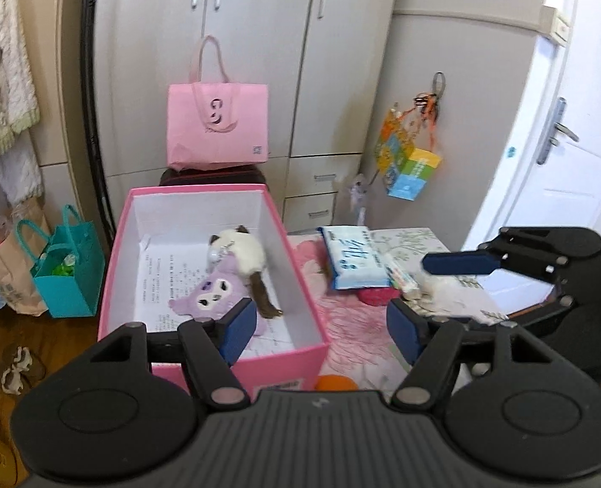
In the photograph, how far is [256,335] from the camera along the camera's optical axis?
0.38m

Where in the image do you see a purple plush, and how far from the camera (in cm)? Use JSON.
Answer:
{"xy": [217, 298], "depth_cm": 37.1}

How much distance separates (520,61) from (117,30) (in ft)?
3.72

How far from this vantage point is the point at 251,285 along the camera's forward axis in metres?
0.41

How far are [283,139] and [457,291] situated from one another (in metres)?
0.87

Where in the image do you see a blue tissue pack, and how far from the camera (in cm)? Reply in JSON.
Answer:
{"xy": [352, 257], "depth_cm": 44.9}

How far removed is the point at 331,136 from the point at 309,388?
108.3 centimetres

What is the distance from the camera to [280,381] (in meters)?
0.28

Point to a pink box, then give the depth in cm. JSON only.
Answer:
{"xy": [314, 333], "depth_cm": 30.1}

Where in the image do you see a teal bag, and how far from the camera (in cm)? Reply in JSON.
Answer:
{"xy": [68, 274], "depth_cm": 77.9}

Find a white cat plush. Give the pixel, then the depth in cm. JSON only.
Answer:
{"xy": [246, 248], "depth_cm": 41.9}

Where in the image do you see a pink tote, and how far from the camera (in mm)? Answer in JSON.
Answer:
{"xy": [217, 129], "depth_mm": 893}

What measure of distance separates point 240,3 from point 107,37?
427 millimetres

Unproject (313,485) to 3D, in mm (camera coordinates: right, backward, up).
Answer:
(1, -39, -38)

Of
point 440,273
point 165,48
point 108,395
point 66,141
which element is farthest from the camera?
point 66,141

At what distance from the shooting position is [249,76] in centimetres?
93.8

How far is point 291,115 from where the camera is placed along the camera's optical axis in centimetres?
109.2

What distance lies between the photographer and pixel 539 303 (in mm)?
1401

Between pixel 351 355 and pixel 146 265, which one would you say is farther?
pixel 146 265

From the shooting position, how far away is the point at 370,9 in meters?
0.91

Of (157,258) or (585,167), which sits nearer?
(157,258)

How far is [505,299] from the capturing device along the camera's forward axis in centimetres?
119.3

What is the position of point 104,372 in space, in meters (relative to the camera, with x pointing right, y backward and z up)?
(-0.050, -0.064, -0.033)
